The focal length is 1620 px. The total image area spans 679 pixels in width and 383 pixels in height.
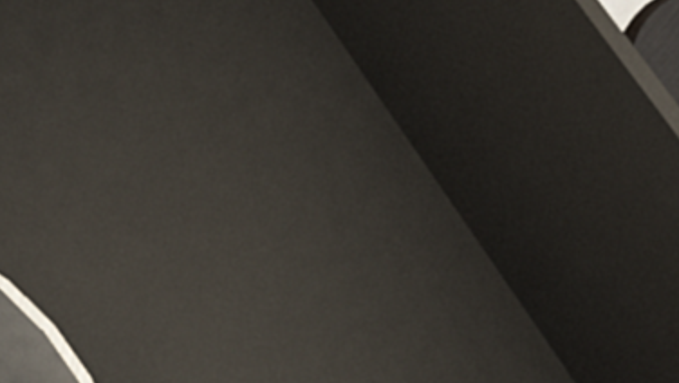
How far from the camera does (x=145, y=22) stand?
1.947 feet

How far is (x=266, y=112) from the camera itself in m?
0.58

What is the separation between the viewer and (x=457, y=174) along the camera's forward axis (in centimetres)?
55.6

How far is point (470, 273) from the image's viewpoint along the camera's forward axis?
0.57 metres

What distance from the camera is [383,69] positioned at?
1.871 ft

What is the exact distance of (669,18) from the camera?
1.553 feet

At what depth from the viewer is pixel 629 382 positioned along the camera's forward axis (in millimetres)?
511

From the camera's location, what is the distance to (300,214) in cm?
56.9

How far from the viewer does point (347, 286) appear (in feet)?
1.84
